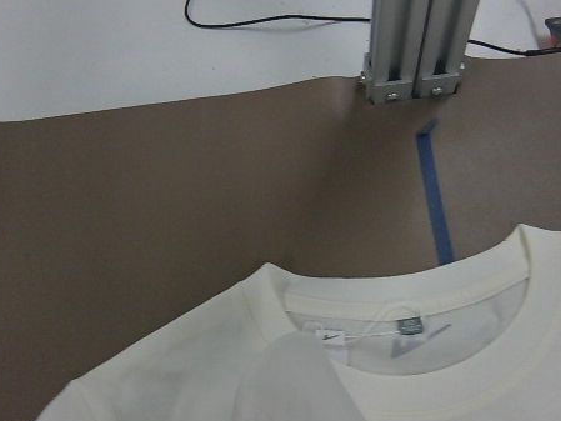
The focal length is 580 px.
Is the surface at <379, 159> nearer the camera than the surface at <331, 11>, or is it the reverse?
surface at <379, 159>

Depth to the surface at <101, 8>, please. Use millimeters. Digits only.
651

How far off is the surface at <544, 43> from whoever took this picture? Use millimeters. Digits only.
564

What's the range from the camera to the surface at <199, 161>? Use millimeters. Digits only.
420

